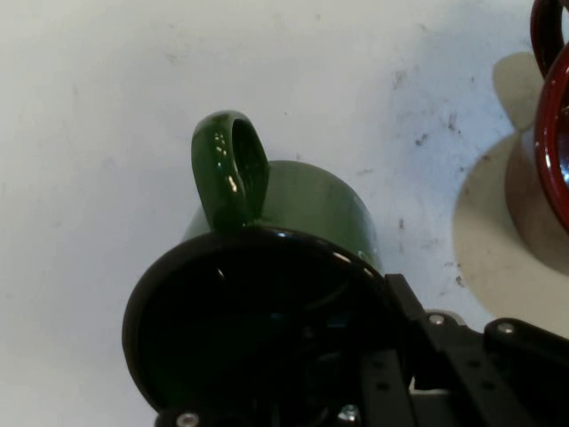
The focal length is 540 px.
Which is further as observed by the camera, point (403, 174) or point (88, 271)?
point (88, 271)

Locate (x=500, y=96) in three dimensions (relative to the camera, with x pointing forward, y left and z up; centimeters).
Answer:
(25.4, -10.1, 5.5)

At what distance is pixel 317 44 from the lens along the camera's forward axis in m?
0.276

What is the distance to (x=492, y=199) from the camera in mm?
250

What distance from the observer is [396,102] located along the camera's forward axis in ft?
0.867

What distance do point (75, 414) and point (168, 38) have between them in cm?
20.5

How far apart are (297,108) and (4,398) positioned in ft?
0.723

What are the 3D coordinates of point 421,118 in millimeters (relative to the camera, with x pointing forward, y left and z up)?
(261, -66, 46)

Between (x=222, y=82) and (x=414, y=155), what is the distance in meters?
0.107

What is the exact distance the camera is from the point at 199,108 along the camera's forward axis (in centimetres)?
28.6

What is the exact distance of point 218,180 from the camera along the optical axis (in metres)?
0.139

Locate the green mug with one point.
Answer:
(293, 209)

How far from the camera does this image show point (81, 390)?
0.282 meters

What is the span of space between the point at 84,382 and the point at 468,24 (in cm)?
26.4

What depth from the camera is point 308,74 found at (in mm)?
275

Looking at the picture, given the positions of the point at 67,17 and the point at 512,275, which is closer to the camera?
the point at 512,275

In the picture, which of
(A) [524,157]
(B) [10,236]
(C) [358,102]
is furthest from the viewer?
(B) [10,236]

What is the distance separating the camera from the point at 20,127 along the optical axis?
30.9cm
